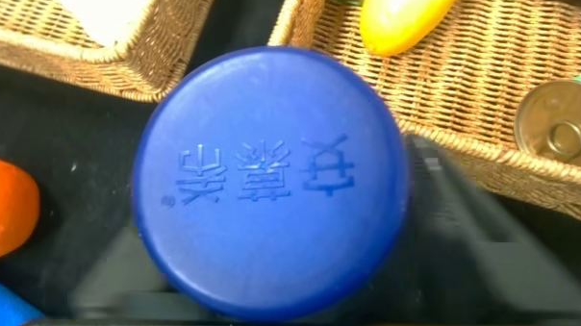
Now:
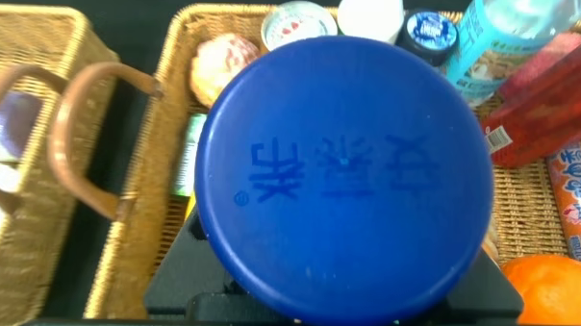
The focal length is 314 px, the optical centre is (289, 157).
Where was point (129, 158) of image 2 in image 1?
out of view
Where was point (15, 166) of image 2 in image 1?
out of view
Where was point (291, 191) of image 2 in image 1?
moved
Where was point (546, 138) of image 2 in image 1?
out of view
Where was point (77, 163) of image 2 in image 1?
out of view
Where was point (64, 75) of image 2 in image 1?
out of view
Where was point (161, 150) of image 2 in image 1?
out of view
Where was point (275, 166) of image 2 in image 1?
moved
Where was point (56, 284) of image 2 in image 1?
[193, 63]
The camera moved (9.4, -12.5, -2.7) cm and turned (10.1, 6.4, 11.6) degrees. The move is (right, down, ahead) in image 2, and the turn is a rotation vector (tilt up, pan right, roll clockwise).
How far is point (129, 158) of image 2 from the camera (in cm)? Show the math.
Match in image 1: out of view, so can't triangulate
Depth by eye ≈ 32.7 cm
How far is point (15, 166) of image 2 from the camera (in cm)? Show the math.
Match in image 1: out of view, so can't triangulate
Depth by eye ≈ 29.5 cm
